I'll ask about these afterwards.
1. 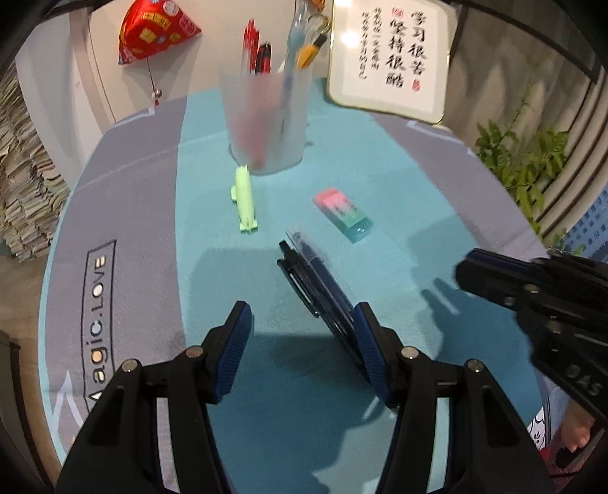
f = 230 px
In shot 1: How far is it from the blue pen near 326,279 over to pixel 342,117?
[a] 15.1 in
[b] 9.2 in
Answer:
b
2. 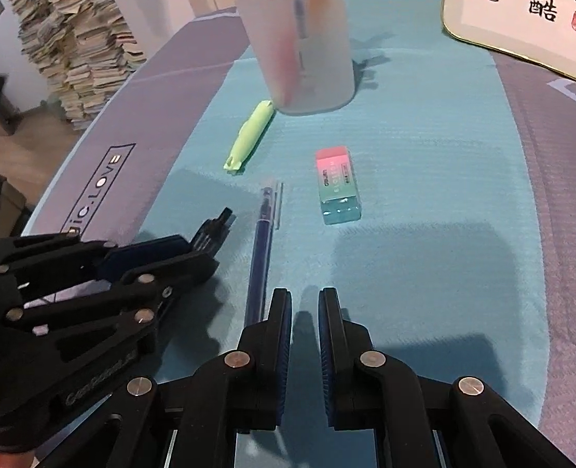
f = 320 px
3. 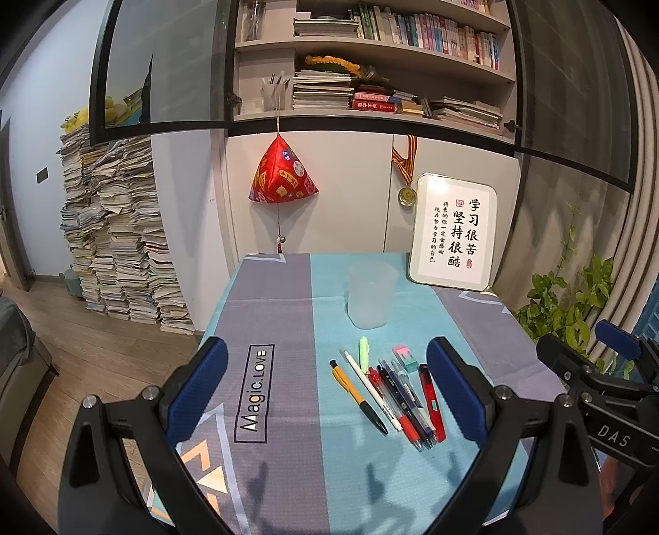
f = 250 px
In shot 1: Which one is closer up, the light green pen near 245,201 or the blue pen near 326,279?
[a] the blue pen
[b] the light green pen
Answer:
a
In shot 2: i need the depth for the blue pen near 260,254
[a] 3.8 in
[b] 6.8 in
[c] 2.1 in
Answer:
b
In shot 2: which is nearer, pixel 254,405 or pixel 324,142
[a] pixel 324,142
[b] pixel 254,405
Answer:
b
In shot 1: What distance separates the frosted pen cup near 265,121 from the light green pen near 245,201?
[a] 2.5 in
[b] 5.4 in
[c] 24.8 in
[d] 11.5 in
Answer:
a
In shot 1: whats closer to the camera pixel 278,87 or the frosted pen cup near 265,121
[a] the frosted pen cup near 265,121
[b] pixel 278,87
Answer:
b
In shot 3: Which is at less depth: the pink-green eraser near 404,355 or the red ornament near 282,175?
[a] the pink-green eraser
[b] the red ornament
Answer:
a
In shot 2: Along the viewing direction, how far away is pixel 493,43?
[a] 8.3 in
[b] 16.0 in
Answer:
a
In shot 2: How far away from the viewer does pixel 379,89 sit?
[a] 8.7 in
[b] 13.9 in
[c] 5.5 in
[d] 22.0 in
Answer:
a
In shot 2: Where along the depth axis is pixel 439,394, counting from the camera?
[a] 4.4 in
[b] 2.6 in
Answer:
b
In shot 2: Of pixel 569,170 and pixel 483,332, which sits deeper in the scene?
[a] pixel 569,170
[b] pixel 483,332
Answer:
a
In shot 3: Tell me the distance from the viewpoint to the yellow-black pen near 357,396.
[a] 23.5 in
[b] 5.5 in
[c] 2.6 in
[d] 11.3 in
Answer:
d
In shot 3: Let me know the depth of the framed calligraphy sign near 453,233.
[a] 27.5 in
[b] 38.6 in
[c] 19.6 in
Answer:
c
